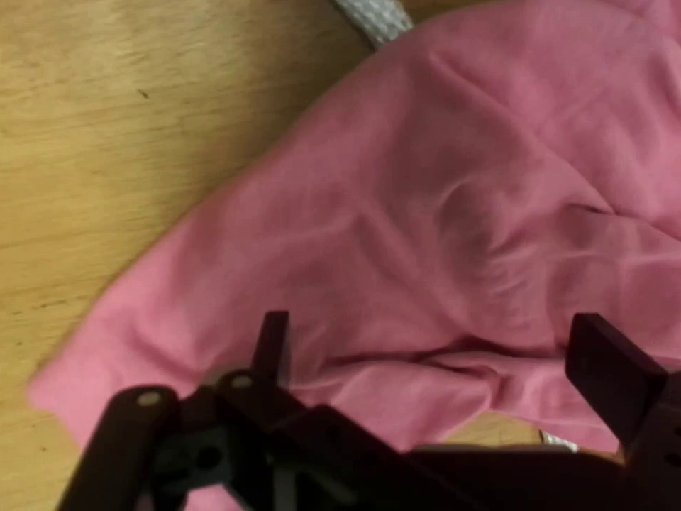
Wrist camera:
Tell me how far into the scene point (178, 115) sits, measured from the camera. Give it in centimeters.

17.5

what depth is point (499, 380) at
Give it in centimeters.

20.6

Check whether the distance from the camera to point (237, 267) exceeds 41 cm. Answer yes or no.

No

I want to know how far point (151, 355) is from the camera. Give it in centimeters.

19.7

